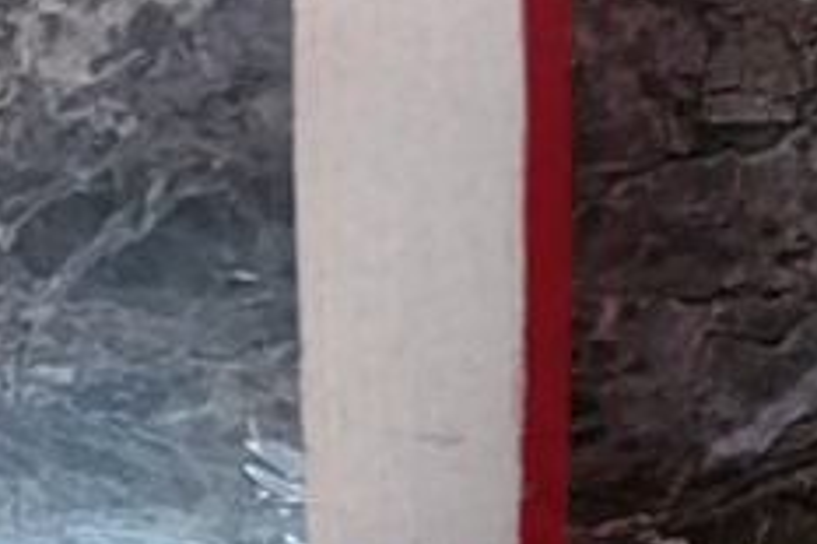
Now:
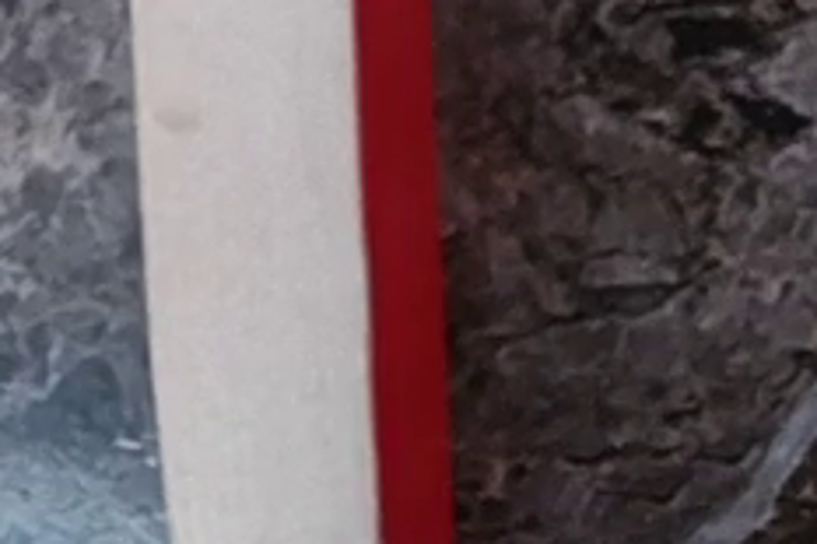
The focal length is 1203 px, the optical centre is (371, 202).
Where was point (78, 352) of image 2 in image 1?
[179, 191]
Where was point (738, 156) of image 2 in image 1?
out of view
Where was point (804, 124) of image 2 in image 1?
out of view
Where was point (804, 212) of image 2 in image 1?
out of view
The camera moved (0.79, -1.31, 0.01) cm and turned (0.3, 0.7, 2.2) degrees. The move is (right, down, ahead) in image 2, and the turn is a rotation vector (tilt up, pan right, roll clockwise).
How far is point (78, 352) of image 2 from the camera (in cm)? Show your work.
In image 1: (179, 191)
Lens distortion: small
Corrected for the turn = (179, 191) rotated by (-0.3, -0.7, -2.2) degrees = (164, 205)
Parallax in y = 205 - 352 = -147 px
Pixels from centre = 205 - 202 = 3 px
Depth = (focal length · move down - pixels from centre · move ahead) / parallax = (1203 · (-1.31) - 3 · 0.01) / (-147) = (-1575.93 - 0.03) / (-147) = -1575.96 / (-147) = 10.7 cm
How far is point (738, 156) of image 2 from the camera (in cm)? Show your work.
In image 1: out of view, so can't triangulate
Estimated depth ≈ 8.8 cm
